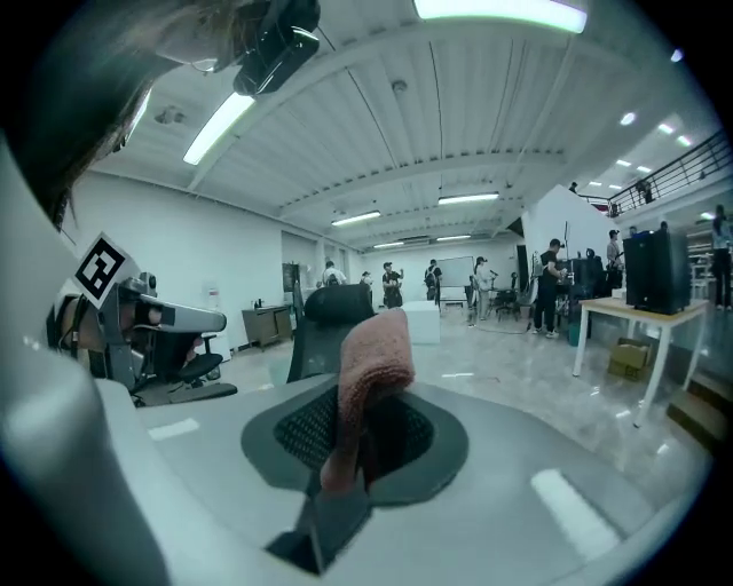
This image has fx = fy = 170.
Looking through the camera, pixel 283,211 is about 3.5 m away.
The estimated depth of pixel 440,213 from the camera is 4.0 m.
Pixel 412,237 lies at roughly 5.1 m from the camera.
